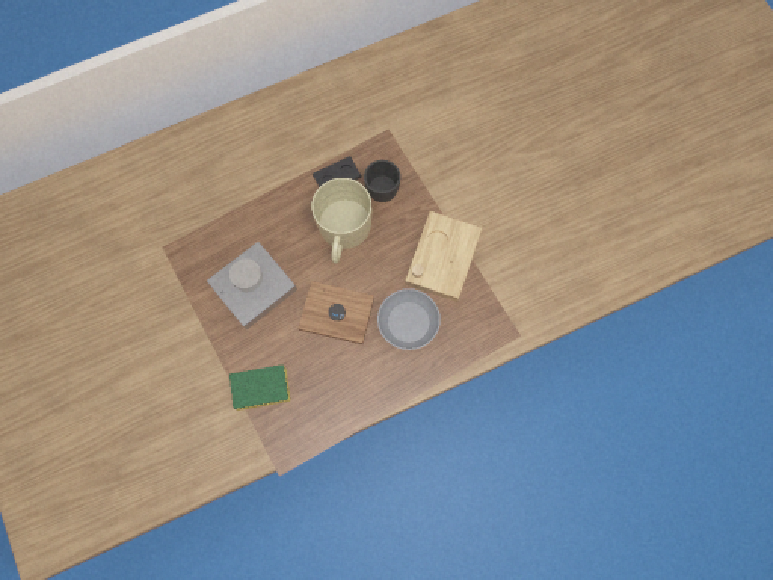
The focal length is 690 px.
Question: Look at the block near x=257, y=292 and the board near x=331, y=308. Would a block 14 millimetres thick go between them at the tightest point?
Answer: Yes

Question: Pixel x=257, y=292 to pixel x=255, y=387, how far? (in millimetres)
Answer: 157

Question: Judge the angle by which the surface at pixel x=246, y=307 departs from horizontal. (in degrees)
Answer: 0

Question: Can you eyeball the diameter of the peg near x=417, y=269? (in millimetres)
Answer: 19

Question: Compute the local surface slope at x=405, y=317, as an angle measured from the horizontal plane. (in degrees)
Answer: 0

